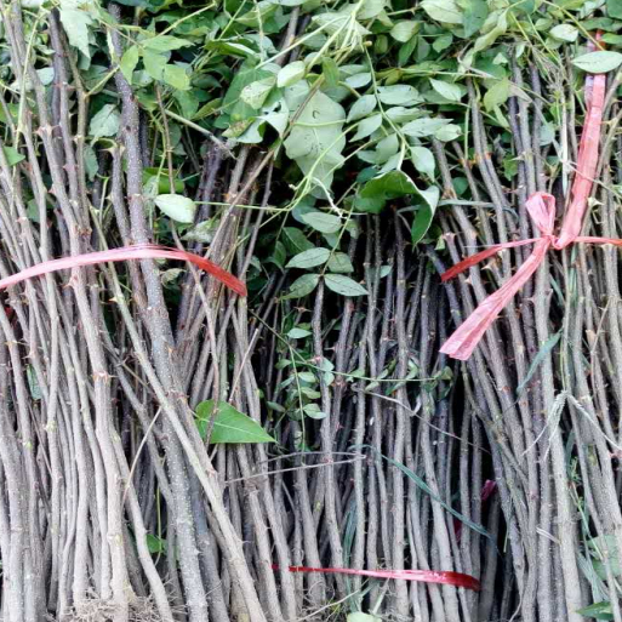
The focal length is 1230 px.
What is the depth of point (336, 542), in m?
1.11
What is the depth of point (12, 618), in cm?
96.3
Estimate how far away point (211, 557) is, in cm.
99.7
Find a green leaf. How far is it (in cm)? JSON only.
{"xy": [314, 133], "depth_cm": 104.8}
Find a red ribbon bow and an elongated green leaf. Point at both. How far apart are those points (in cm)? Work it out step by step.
Red ribbon bow: at (546, 227), depth ≈ 105.4 cm
Elongated green leaf: at (433, 494), depth ≈ 113.1 cm
Difference in the image plane ≈ 24.9 cm
Depth difference = 113.1 - 105.4 = 7.7 cm
Total distance = sqrt(difference in the image plane^2 + depth difference^2) = sqrt(24.9^2 + 7.7^2) = 26.1 cm
